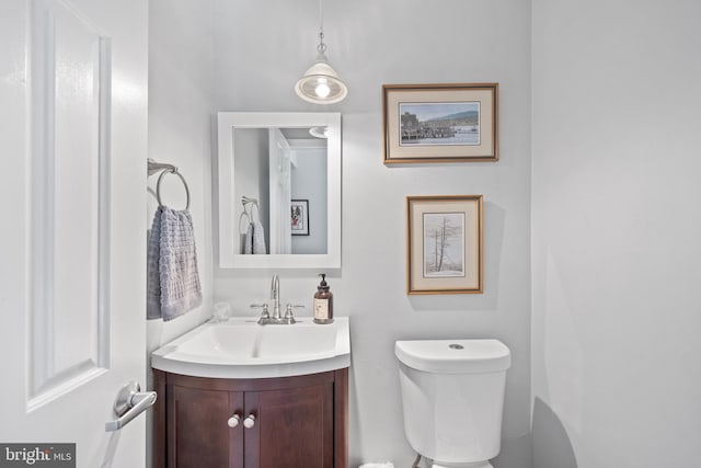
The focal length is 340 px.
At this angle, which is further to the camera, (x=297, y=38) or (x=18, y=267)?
(x=297, y=38)

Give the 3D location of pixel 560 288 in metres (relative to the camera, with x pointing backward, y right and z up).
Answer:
(-1.39, 0.85, -0.22)

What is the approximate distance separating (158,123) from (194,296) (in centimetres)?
63

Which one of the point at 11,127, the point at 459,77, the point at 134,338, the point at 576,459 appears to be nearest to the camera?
the point at 11,127

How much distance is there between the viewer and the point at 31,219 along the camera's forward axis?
486 mm

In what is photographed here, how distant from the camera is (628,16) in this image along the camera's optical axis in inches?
41.2

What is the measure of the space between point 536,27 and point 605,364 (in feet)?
4.71

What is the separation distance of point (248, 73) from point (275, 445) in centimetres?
153

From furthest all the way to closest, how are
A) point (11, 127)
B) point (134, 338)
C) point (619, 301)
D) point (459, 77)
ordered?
point (459, 77), point (619, 301), point (134, 338), point (11, 127)

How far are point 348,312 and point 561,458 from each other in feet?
3.38

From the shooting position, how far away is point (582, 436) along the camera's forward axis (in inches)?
49.5

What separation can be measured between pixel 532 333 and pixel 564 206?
615 mm

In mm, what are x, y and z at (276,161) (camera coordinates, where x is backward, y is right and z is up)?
(-1589, -345, 337)

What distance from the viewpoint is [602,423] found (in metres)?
1.15

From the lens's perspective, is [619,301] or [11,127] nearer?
[11,127]

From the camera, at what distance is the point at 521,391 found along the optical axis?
159cm

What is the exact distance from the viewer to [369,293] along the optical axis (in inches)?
62.6

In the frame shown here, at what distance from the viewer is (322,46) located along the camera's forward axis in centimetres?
142

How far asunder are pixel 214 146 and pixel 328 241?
70 centimetres

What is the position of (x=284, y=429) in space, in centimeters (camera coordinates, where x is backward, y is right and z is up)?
(-111, -22, -64)

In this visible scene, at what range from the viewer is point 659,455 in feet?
3.10

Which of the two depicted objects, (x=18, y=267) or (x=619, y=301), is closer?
(x=18, y=267)

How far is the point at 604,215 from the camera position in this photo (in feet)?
3.78
